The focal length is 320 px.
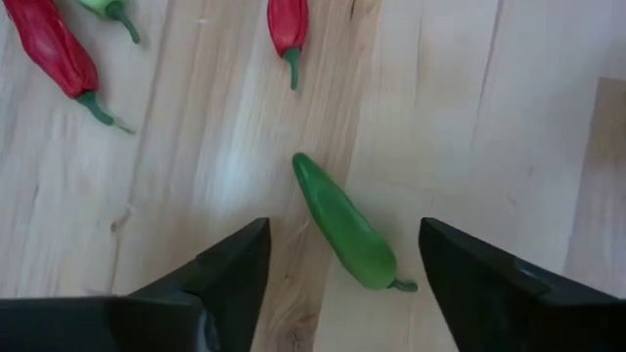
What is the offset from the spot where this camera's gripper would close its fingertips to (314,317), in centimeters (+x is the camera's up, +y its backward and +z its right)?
(-3.2, -0.7, -1.1)

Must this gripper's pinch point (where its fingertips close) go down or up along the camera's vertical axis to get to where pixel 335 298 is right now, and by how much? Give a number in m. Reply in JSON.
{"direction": "down", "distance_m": 0.025}

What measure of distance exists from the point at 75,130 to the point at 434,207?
135mm

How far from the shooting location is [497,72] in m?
0.12

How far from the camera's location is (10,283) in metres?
0.11

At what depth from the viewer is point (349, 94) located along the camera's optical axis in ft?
0.39

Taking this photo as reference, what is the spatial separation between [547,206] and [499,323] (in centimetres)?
7.6

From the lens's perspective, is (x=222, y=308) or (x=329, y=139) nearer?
(x=222, y=308)

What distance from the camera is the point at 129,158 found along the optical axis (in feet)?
0.38

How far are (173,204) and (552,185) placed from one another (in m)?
0.14

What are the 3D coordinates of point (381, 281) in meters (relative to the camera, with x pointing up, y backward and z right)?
(-0.034, -0.106, 0.022)

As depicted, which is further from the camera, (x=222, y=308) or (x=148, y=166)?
(x=148, y=166)

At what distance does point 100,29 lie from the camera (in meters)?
0.12

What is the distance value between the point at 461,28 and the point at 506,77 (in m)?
0.03

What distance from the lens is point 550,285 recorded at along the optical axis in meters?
0.06

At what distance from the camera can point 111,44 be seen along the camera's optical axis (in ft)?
0.38

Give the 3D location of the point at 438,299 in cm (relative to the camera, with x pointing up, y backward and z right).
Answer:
(-3.5, -9.3, 3.6)

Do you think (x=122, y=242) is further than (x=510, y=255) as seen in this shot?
Yes

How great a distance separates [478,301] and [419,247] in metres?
0.04

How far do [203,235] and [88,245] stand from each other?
4.2 centimetres

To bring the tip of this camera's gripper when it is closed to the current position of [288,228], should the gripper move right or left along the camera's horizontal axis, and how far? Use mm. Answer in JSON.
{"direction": "left", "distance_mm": 20}

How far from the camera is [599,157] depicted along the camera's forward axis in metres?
0.12

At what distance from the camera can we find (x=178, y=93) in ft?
0.38

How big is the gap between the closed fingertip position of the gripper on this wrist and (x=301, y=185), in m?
0.02

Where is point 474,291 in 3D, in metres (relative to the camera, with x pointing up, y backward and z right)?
(-0.027, -0.075, 0.038)
